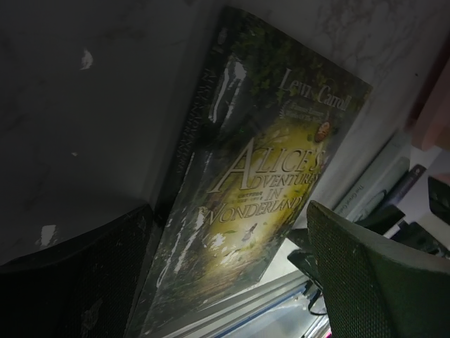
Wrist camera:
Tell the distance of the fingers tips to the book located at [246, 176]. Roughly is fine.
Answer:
2 cm
